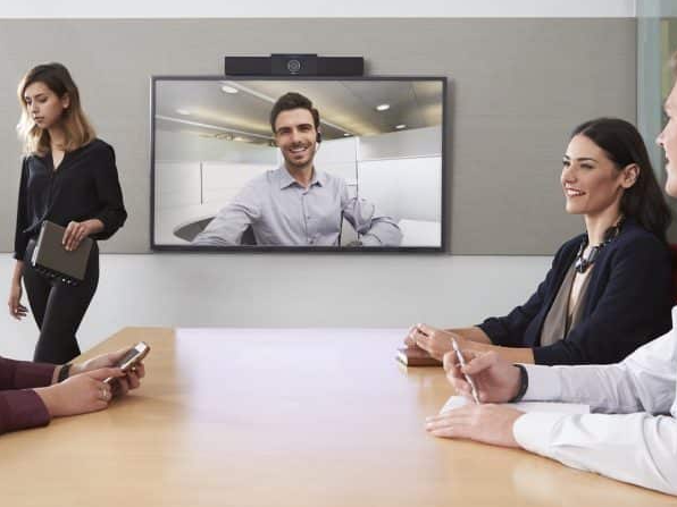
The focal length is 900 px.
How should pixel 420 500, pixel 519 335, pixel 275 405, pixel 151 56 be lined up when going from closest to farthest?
pixel 420 500 < pixel 275 405 < pixel 519 335 < pixel 151 56

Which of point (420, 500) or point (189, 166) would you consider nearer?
point (420, 500)

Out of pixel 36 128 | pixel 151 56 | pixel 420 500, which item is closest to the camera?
pixel 420 500

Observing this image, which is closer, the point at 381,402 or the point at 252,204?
the point at 381,402

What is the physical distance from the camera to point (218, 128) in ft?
16.2

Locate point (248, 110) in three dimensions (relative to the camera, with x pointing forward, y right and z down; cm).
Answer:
(493, -50, -80)

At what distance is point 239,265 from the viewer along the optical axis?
16.5 feet

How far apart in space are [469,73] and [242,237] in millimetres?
1565

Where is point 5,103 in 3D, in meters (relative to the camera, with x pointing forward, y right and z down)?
(4.88, -1.86, -0.83)

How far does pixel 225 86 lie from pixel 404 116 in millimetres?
1009

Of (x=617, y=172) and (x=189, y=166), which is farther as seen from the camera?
(x=189, y=166)

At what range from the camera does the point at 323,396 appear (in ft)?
6.01

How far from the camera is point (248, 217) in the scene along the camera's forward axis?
16.4 feet

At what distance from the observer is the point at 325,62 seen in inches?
194

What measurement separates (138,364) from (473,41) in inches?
145

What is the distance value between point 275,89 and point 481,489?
393cm

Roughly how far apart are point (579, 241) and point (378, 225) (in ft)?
7.54

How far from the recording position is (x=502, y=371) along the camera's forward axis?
1710 millimetres

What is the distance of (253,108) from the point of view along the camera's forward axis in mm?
4935

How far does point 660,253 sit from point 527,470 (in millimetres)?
1283

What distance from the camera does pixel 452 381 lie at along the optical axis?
1.74 m

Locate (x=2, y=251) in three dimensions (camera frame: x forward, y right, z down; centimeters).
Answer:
(491, -187, -1)

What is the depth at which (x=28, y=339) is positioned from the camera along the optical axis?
494 centimetres
